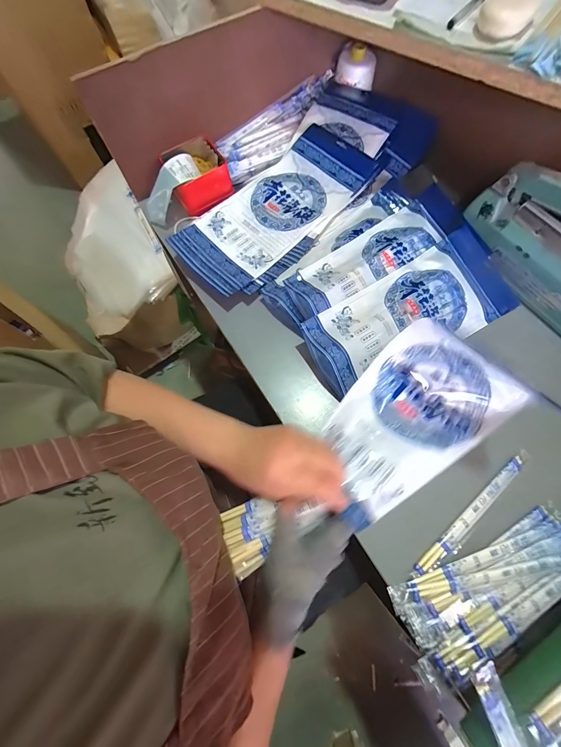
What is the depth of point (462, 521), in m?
0.356
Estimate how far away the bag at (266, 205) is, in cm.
50.0
